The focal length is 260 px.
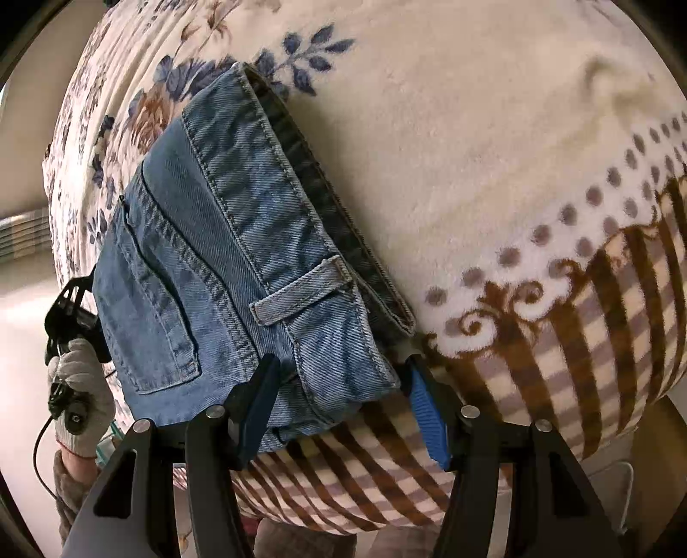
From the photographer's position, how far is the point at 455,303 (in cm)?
12.0

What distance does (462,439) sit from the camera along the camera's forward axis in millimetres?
65

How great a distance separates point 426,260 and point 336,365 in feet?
0.209

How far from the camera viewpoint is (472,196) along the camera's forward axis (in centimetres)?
10.5

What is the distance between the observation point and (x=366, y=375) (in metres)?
0.109

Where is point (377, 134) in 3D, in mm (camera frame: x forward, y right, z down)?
(113, 17, -76)

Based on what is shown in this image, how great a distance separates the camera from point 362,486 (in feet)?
0.554

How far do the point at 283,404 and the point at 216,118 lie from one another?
0.475 feet

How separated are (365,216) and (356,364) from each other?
70 millimetres

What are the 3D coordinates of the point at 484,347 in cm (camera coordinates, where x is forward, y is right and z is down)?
(11.9, 7.2, 2.9)

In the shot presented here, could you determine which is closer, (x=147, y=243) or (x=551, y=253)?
(x=551, y=253)

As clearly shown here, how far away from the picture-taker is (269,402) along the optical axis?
3.97 inches

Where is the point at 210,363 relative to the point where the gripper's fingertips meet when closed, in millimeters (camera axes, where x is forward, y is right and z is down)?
(16, -83, 8)

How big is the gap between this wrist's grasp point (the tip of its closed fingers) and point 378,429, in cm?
5.9

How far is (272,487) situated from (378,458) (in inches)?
5.71

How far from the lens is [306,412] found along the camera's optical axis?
121mm

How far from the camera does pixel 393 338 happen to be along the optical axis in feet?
0.431

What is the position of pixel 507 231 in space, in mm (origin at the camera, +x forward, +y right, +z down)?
(103, 76, -27)

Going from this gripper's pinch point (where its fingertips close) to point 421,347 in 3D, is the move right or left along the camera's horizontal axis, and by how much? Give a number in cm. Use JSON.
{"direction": "right", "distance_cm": 4.0}

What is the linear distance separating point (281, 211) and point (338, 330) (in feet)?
0.183

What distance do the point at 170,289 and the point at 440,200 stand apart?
0.162 m

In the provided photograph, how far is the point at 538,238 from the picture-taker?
0.098 m

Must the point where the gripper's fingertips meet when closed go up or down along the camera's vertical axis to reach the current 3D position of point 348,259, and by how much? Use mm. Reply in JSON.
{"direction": "up", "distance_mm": 52}
